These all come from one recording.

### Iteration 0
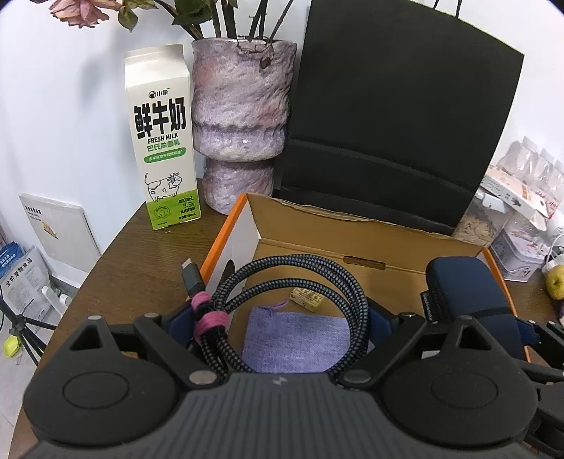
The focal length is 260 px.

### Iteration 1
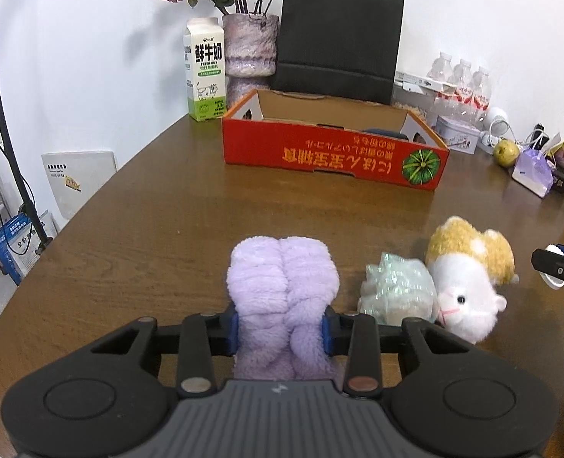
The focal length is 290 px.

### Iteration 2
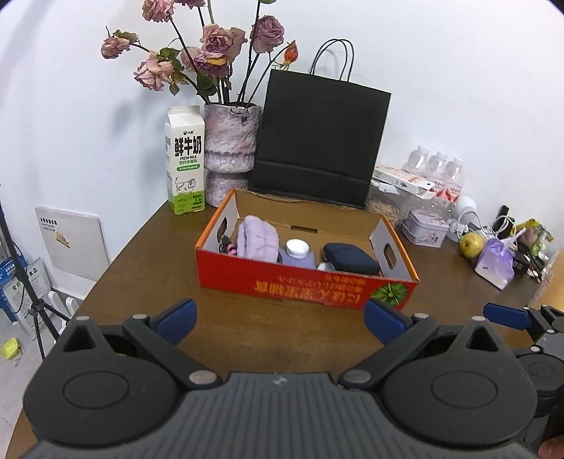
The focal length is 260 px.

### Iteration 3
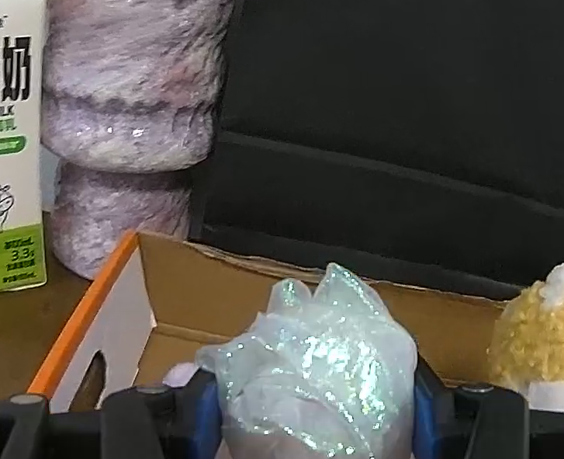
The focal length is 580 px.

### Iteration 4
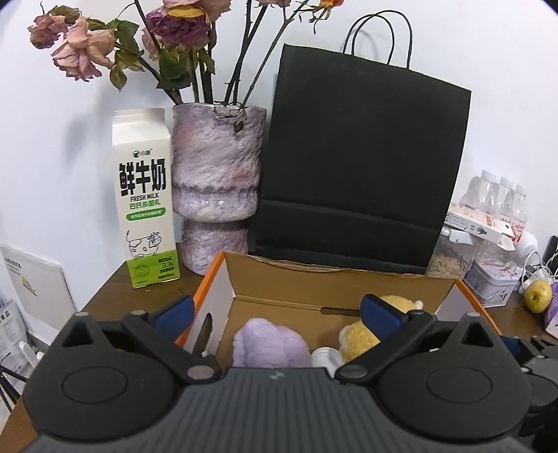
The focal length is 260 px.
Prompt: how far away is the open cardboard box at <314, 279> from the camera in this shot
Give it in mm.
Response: 314 mm

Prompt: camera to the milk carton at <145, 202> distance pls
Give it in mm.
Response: 285 mm

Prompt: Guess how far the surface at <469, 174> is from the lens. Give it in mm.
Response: 393 mm

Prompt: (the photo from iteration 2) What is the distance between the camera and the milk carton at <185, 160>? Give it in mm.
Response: 504 mm

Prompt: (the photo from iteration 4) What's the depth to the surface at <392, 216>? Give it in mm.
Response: 317 mm

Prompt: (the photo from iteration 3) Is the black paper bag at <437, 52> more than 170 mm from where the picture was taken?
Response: yep

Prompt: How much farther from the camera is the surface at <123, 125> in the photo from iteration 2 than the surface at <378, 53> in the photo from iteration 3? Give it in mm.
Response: 287 mm

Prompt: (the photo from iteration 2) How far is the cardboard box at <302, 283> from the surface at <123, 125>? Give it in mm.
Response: 667 mm

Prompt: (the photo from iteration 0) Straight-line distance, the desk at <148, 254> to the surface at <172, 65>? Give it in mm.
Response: 227 mm

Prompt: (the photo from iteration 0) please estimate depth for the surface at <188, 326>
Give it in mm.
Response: 116 mm

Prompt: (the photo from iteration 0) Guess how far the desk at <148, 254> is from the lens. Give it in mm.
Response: 304 mm

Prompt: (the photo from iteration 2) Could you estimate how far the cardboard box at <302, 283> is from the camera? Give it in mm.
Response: 359 mm

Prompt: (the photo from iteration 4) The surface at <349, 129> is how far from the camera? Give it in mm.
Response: 283 mm

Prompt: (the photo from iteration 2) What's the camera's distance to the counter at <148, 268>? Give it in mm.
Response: 398 mm

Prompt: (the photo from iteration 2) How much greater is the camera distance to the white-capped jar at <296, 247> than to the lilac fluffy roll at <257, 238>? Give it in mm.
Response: 72 mm

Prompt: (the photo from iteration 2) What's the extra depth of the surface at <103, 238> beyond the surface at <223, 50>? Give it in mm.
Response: 465 mm

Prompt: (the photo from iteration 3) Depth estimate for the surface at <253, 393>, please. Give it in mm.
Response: 121 mm

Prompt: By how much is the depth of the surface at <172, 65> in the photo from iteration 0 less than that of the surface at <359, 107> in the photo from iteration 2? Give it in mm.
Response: 243 mm

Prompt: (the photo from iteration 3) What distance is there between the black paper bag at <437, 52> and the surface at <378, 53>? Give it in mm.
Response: 35 mm

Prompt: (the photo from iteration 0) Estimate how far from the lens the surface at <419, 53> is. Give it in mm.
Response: 197 mm

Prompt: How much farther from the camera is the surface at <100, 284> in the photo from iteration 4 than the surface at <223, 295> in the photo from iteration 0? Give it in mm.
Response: 407 mm

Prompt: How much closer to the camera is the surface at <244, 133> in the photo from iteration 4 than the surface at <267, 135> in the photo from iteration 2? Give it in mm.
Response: 230 mm

